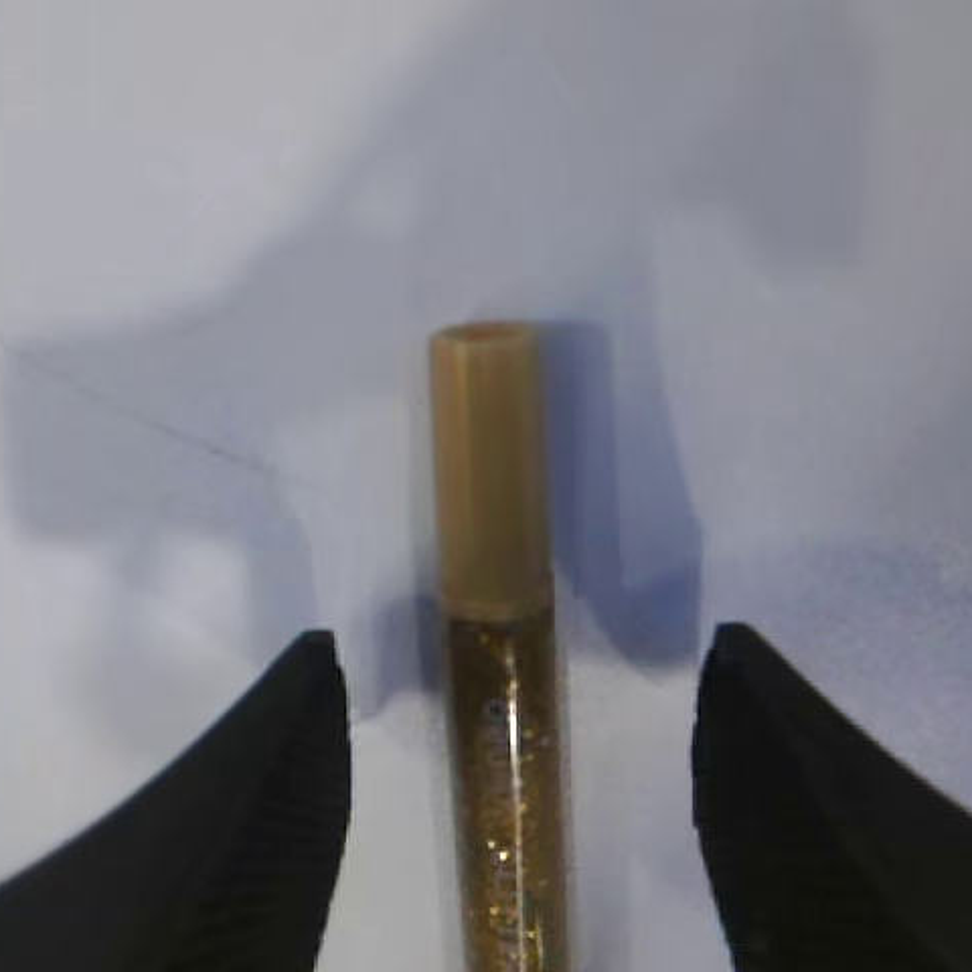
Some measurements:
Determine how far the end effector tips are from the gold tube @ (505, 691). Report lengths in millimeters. The gap is 5mm.
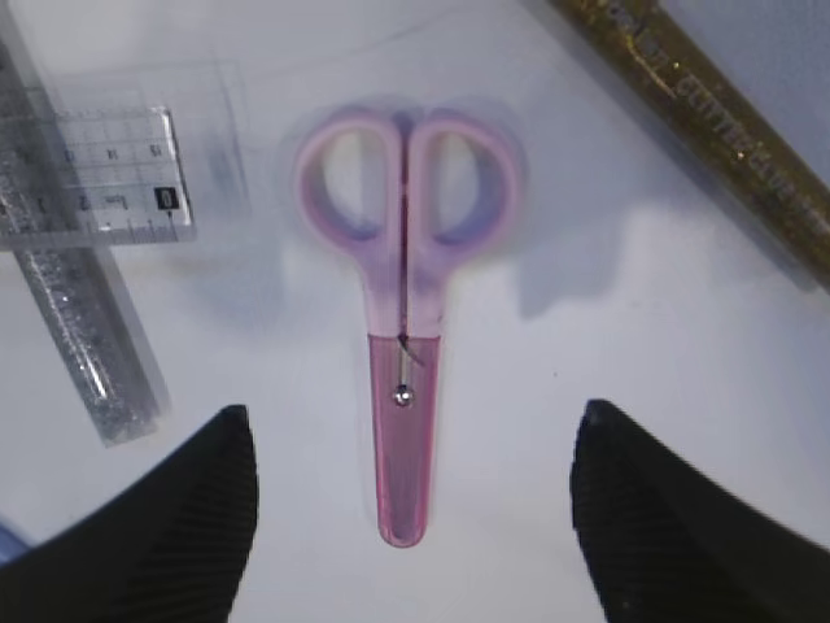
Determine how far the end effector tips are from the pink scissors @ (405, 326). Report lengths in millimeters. The gap is 42mm.
